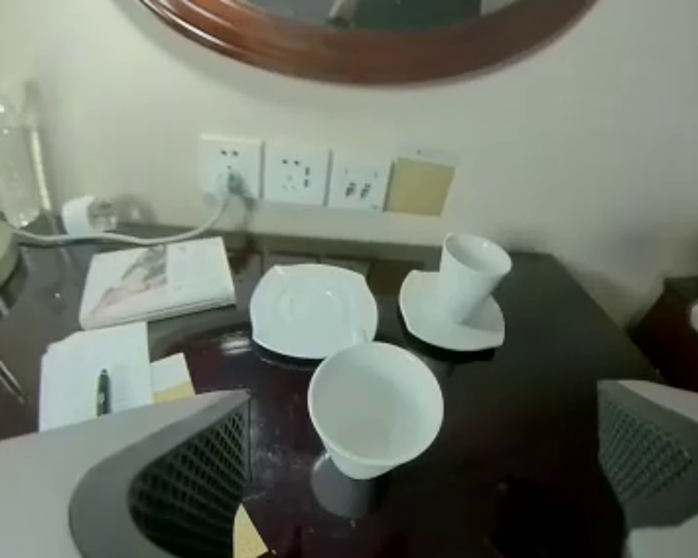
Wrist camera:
Of the empty saucer at column 316, row 306 and the spot at pixel column 247, row 227, which lies nearer to the camera?
It looks like the empty saucer at column 316, row 306 is nearer.
The spot at pixel column 495, row 505 vs the spot at pixel column 152, row 221, which is nearer the lens?
Should be the spot at pixel column 495, row 505.
Verify: the spot at pixel column 474, row 208 has smaller depth from the camera than the task cup at column 375, row 413.
no
How much distance lies between the empty saucer at column 316, row 306 and the spot at pixel column 152, row 221, point to point? Round it.
About 33 cm apart.
The spot at pixel column 280, row 499 or the spot at pixel column 519, row 22: which one is nearer the camera?
Going with the spot at pixel column 280, row 499.
What distance is the spot at pixel column 582, row 89 from the camera at? Round it.
It's 34 cm away.
